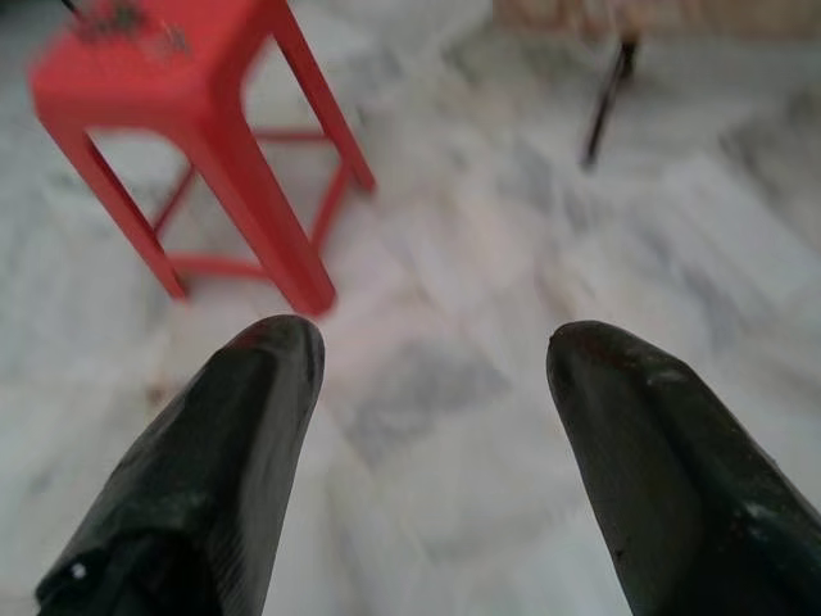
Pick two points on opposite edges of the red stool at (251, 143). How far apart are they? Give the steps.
Actual span ≈ 39.1 cm
Edge pixels: (110, 215), (335, 102)
Span in pixels = sqrt((335 - 110)^2 + (215 - 102)^2) = 252 px
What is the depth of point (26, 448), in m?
0.87
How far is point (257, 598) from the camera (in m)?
0.07
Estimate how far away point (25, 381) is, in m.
0.94
